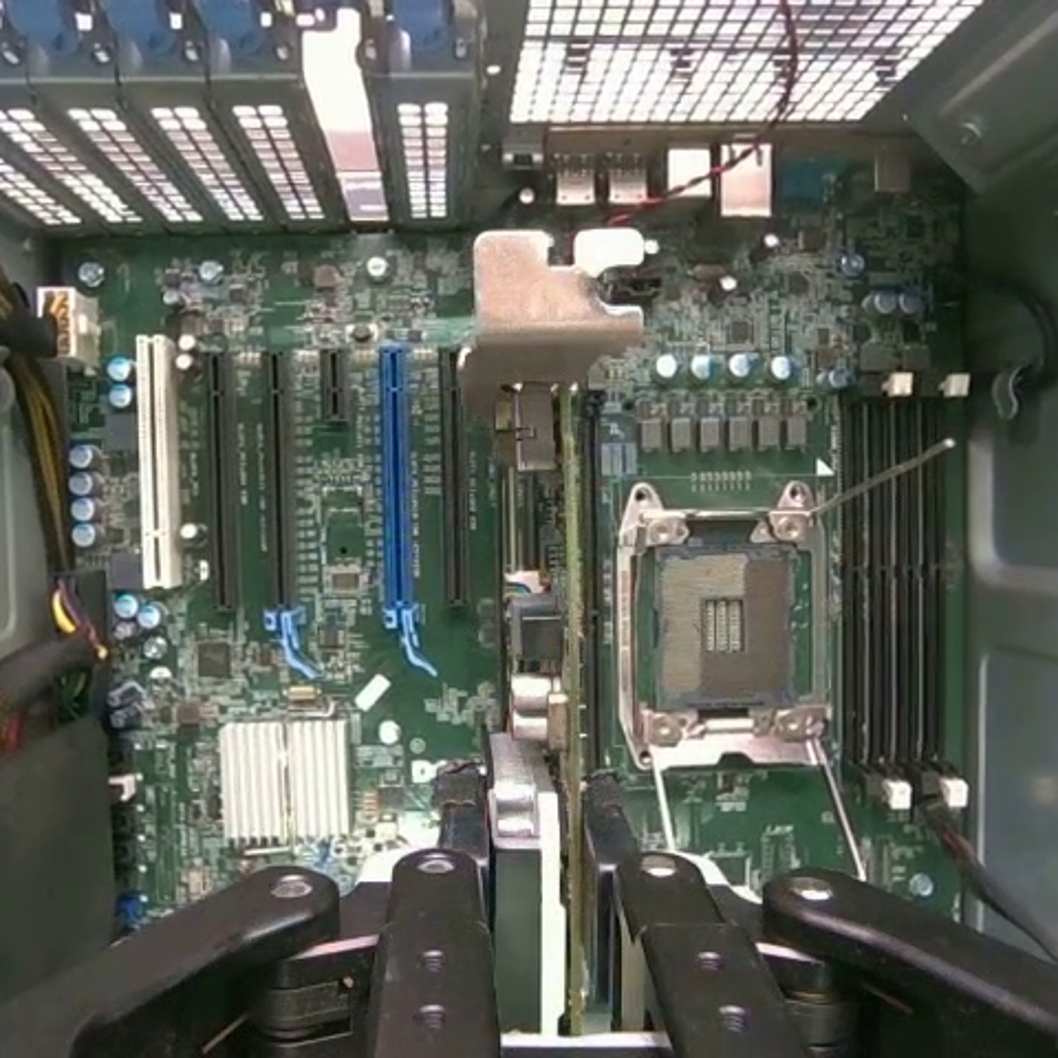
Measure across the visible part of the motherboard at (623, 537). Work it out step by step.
Real size ≈ 31.6 cm
Endpoints: (76, 544), (962, 534)
Size in the image = sqrt((962 - 76)^2 + (544 - 534)^2) = 886 px
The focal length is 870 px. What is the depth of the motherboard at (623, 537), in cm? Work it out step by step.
Depth = focal length * real size / size in the image = 870 * 31.6 / 886 = 31.0 cm
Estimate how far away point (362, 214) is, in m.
0.29
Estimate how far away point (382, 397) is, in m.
0.30
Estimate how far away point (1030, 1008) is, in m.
0.08
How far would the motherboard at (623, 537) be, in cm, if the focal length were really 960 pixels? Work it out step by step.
Depth = focal length * real size / size in the image = 960 * 31.6 / 886 = 34.2 cm
